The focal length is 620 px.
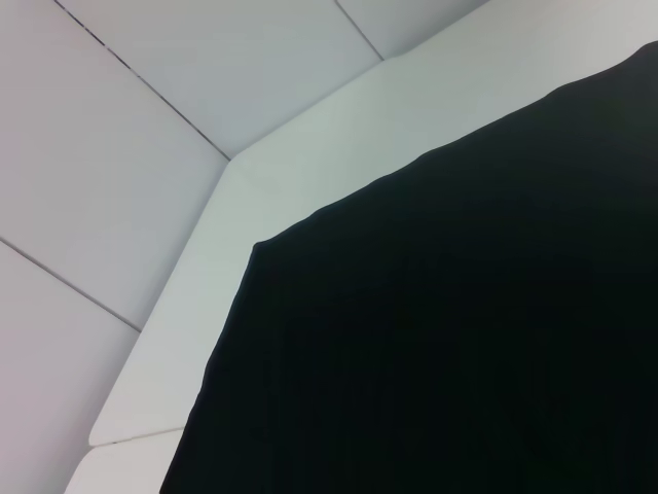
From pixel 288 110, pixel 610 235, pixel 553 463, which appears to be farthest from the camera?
pixel 288 110

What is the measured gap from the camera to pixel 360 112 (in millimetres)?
903

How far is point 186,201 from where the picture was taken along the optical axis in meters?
1.121

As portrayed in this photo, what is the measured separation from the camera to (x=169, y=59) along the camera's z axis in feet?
3.445

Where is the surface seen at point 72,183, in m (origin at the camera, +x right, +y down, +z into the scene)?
(-0.403, -0.100, 0.963)

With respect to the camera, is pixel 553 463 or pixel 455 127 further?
pixel 455 127

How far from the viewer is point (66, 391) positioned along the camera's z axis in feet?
2.886

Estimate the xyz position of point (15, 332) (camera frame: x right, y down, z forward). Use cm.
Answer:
(-43.2, 11.4, 85.0)

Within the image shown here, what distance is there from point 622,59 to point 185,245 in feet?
2.524

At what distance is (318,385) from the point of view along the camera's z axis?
0.557 meters

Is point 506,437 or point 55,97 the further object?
point 55,97

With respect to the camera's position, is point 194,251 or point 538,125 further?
point 194,251

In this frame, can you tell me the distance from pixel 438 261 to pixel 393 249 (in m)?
0.072

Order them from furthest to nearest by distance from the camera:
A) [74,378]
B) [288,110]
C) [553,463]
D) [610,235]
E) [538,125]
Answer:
[288,110] → [74,378] → [538,125] → [610,235] → [553,463]

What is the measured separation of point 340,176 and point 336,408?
1.215 feet

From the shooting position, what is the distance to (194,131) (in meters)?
1.164

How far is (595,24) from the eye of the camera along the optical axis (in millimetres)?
614

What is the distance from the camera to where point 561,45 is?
63.2cm

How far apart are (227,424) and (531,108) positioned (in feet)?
1.400

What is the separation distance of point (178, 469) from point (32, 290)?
39.7 centimetres

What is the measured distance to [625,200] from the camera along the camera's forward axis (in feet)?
1.450

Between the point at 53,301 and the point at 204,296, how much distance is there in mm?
218

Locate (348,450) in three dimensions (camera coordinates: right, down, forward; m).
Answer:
(0.010, 0.155, 0.480)
